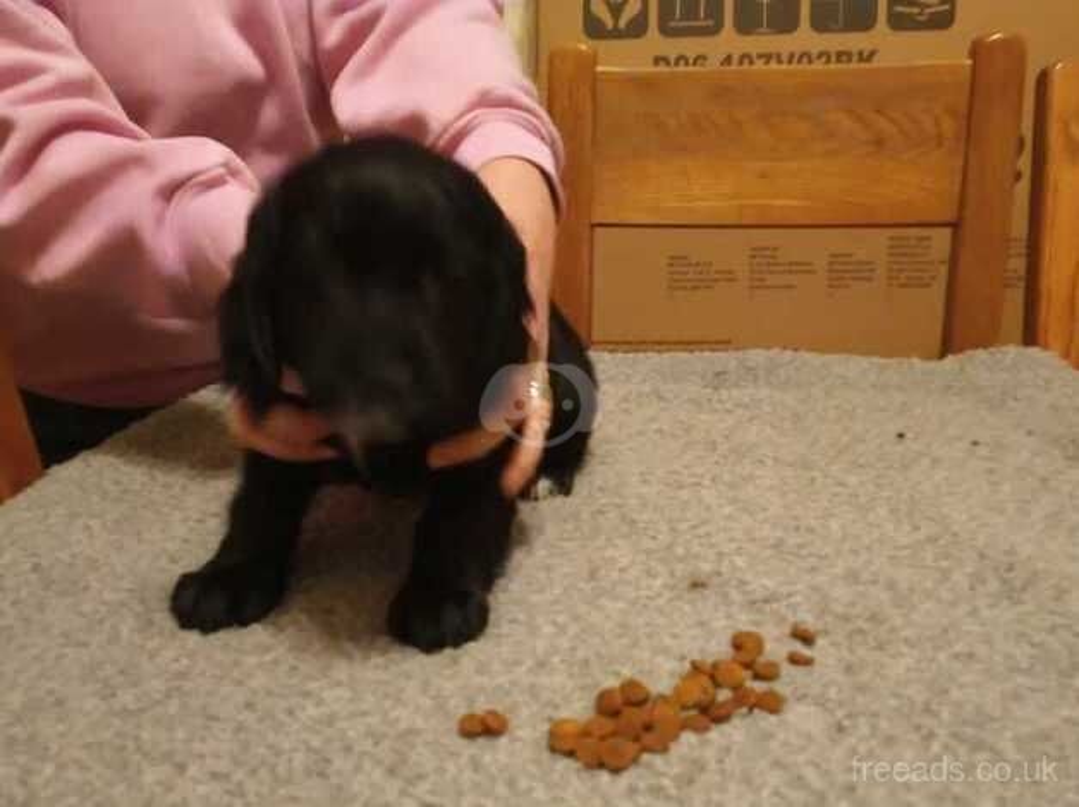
Work out how far the wooden chair located at <796, 158> is from the point at <473, 279>. Reply in plain English.
Estimated: 0.58 metres.

distance camera the wooden chair located at <796, 158>
Reply in plain English.
Depth: 1.54 metres.

distance from camera to the point at <473, 279>? Reply in plain English.
About 1.06 metres from the camera.

camera to the point at <267, 55> distance pls
Reply in plain English.
Depth: 1.38 metres.

Now find how far the point at <940, 18> is from the point at <74, 684>. Reply in plain English.
Around 1.20 metres.

What's the camera's distance to the point at <74, 684>? Reply in plain English.
Looks like 1.00 metres.

Please tell me the depth of the point at <940, 18> as seen from the camera. Reply in plain English.
I'd estimate 1.78 metres.

